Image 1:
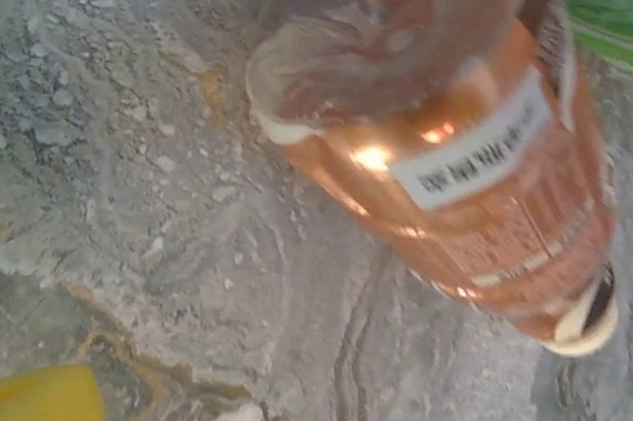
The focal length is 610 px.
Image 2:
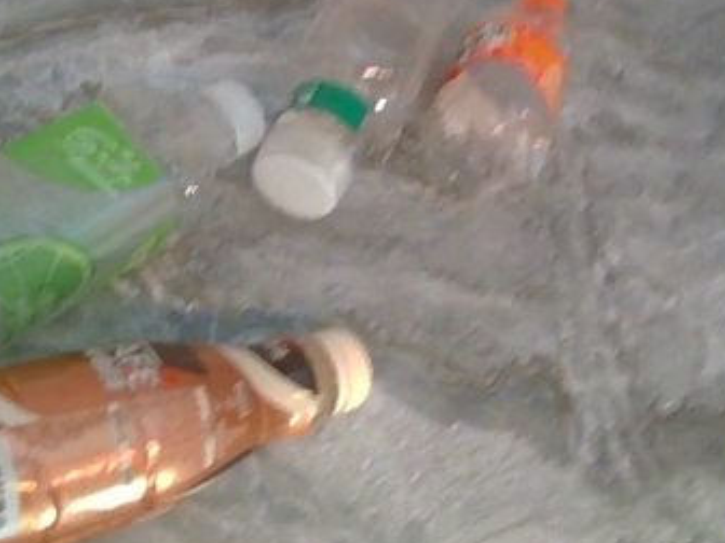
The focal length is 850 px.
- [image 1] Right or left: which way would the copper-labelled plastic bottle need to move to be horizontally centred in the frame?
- left
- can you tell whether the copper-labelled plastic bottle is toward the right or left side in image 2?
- left
